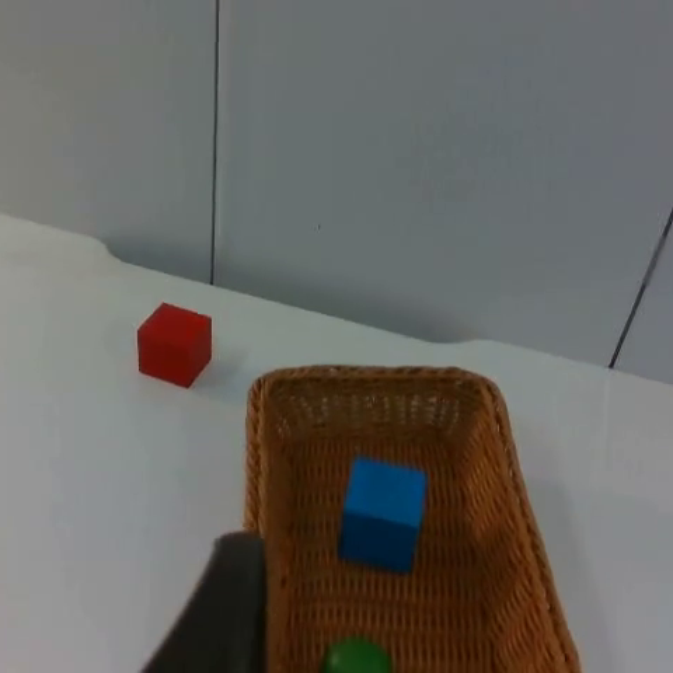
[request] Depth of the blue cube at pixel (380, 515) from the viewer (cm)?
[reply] 55.2
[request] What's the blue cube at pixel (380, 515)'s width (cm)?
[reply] 5.0
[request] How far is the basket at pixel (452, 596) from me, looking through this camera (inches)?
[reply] 22.5
